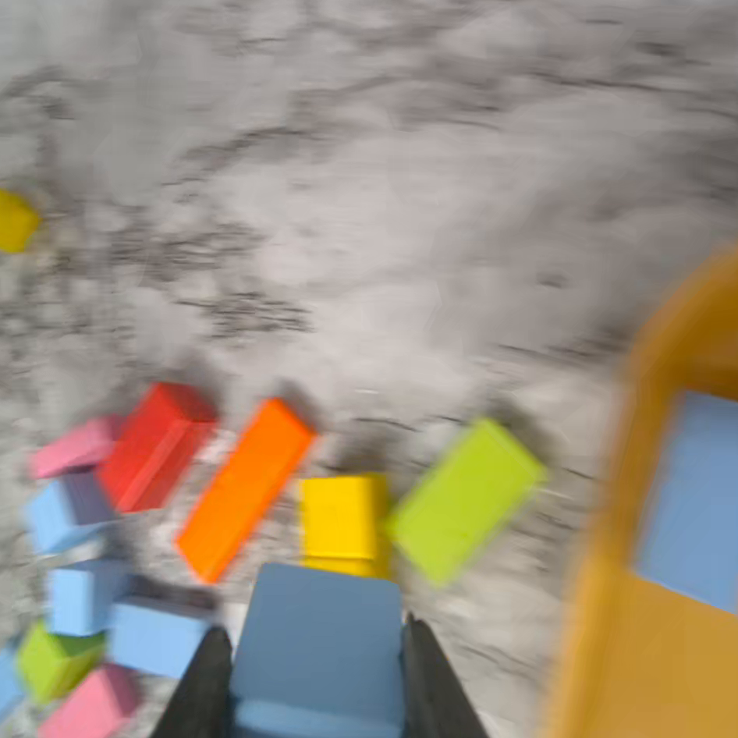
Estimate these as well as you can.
Operator: Which is closest to the camera between the pink brick located at (99, 707) and the blue block located at (729, 440)?
Robot: the blue block
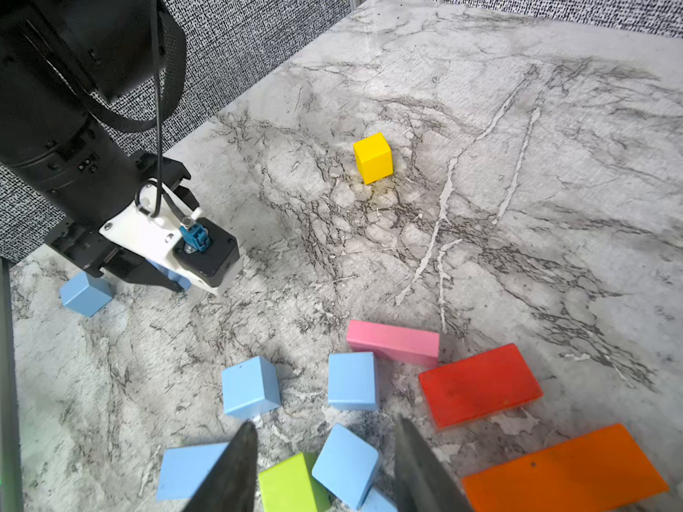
Operator: Which is closest to the camera between the blue cube located at (347, 463) and the yellow cube located at (371, 149)?
Robot: the blue cube
